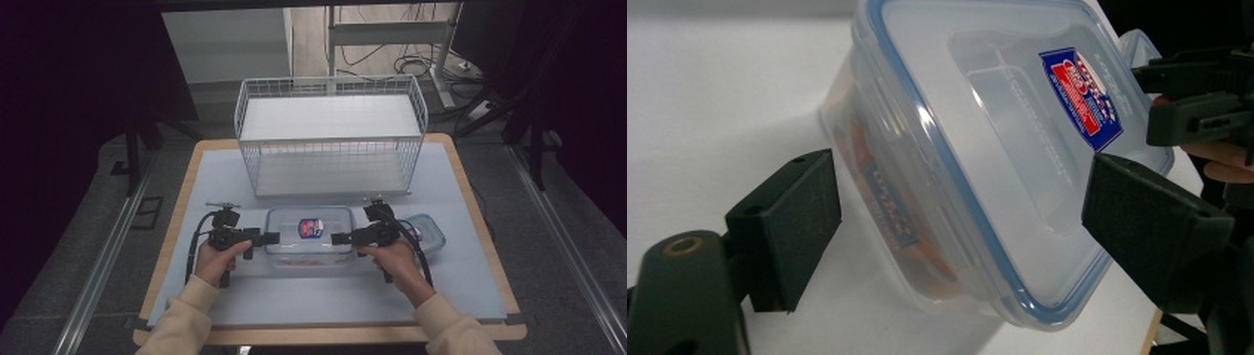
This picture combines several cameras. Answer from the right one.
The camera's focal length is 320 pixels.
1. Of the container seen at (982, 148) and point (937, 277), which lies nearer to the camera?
The container seen at (982, 148).
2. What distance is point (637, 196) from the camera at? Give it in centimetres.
I'd estimate 10.3 centimetres.
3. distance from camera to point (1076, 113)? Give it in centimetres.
The depth is 14.2 centimetres.
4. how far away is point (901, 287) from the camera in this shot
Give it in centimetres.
About 14.2 centimetres from the camera.
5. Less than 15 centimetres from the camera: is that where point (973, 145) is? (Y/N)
Y
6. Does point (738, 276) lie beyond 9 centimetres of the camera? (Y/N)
N
